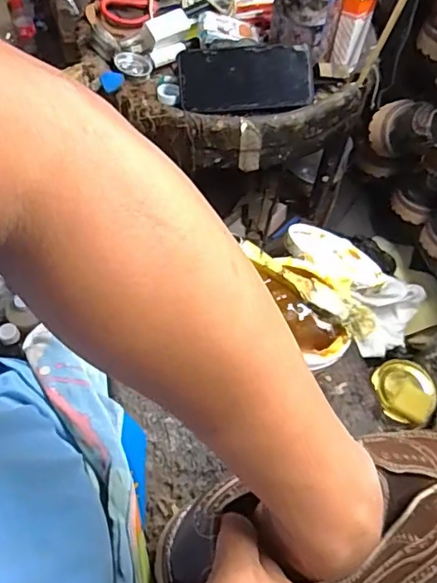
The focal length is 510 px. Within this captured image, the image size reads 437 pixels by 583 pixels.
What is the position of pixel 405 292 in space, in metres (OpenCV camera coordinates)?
(0.311, -0.001, 0.861)

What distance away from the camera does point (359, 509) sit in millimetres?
264

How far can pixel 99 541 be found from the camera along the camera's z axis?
0.329 meters

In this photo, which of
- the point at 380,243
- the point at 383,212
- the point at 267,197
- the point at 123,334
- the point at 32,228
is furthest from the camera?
the point at 383,212

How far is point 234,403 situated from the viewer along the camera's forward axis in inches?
8.59

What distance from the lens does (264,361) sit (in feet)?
0.718

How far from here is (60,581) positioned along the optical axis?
0.887 ft

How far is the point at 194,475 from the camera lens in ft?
1.391

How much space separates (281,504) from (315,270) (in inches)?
10.39

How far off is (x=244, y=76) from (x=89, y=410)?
0.421 metres

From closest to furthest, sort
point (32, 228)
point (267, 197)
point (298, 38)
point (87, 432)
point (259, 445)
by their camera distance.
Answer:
point (32, 228) < point (259, 445) < point (87, 432) < point (298, 38) < point (267, 197)

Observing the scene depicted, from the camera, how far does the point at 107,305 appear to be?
7.26 inches

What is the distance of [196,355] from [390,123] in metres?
0.699

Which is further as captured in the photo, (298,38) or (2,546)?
(298,38)

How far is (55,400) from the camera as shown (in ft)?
1.407

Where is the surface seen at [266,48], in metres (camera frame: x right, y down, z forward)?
(0.058, -0.294, 0.599)

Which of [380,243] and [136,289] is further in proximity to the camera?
[380,243]

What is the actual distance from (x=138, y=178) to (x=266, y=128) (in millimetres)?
431

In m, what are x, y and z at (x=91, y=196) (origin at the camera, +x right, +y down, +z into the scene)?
(-0.044, -0.033, 0.175)

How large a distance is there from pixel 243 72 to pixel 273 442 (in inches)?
19.58

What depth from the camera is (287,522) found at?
257mm

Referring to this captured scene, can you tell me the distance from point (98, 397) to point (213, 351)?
260 mm

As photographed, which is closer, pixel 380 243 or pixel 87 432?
pixel 87 432
